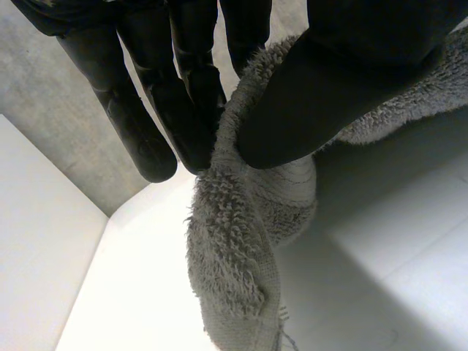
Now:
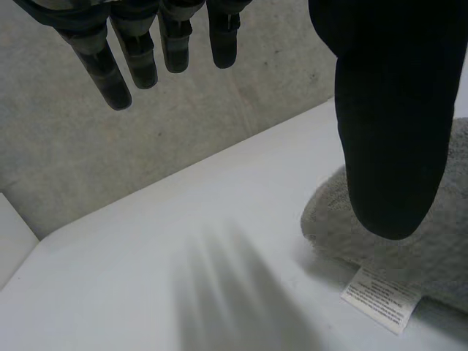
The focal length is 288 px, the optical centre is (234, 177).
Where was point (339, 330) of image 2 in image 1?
out of view
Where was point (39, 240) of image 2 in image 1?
[108, 217]
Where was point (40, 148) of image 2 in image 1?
[90, 124]
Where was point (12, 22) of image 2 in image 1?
out of view
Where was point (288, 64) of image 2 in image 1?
out of view
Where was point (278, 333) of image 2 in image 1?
out of view
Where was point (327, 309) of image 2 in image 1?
out of view
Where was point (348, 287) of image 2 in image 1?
out of view
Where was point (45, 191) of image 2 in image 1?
[103, 168]
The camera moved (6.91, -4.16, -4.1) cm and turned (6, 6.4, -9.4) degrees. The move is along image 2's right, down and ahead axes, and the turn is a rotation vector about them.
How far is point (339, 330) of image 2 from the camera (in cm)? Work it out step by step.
Same point in image 1: out of view, so can't triangulate
Depth by eye ≈ 17.9 cm
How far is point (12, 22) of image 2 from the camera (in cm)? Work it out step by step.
Same point in image 1: out of view, so can't triangulate
Depth by eye ≈ 55.3 cm
